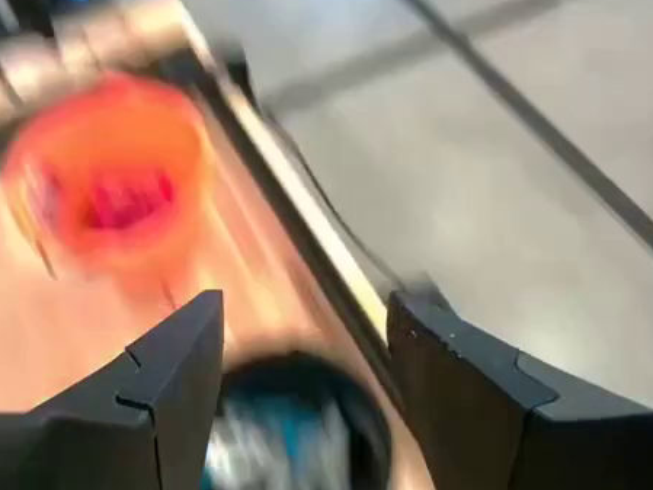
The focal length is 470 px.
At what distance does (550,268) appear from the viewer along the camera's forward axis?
4.686 ft

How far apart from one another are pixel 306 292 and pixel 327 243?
55 millimetres

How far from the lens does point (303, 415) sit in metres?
0.391

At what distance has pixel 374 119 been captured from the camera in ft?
5.462

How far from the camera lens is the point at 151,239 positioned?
34.1cm

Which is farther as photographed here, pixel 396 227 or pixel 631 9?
pixel 631 9

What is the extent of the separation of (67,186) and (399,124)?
1.379m

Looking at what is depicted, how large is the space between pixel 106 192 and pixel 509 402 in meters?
0.461

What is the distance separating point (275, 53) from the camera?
1.815 metres

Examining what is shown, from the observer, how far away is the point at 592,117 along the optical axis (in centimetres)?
170.3

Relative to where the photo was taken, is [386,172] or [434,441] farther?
[386,172]

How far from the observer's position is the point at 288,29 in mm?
1883

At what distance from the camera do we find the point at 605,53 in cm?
185.0

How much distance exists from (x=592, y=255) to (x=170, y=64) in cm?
132.4

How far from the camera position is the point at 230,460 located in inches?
13.44

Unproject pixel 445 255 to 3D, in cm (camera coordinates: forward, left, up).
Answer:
(142.8, -34.1, -2.9)

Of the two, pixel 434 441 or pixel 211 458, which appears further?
pixel 211 458

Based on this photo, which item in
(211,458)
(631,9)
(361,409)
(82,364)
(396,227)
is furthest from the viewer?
(631,9)

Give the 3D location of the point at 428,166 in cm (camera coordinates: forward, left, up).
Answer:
(157.8, -32.4, 25.6)

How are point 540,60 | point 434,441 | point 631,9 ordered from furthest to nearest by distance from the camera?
point 631,9 → point 540,60 → point 434,441

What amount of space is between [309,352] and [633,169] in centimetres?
163.1

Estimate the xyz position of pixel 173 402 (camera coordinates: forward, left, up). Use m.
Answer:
(0.063, 0.021, -0.022)

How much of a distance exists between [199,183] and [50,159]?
6.01 inches
